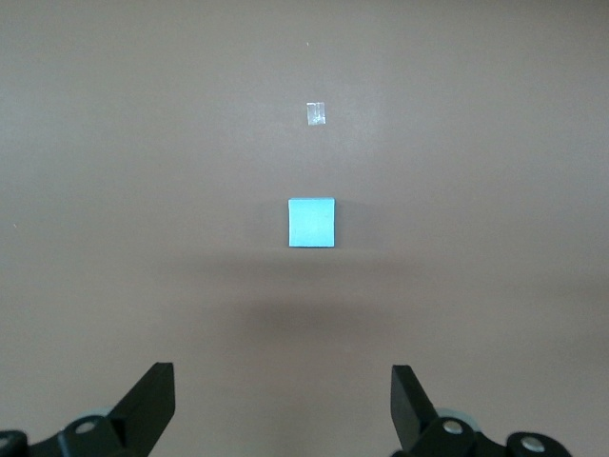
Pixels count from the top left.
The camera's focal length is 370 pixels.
The distance between the lens and the blue block at <311, 214> is 0.493 m.
The blue block at <311, 214> is roughly 0.059 m across.
